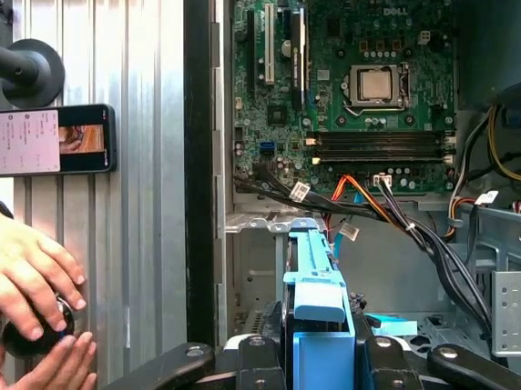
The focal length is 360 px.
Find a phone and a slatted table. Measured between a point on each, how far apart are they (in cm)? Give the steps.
Phone: at (54, 139), depth ≈ 41.6 cm
Slatted table: at (137, 72), depth ≈ 42.3 cm
Difference across the image ≈ 12.4 cm
Depth difference = 42.3 - 41.6 = 0.7 cm
Total distance = √(difference across the image² + depth difference²) = √(12.4² + 0.7²) = 12.4 cm
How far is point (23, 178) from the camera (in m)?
0.429
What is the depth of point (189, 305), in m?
0.245
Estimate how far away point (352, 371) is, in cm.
11.2
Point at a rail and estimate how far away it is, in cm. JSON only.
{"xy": [315, 286], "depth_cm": 13.2}
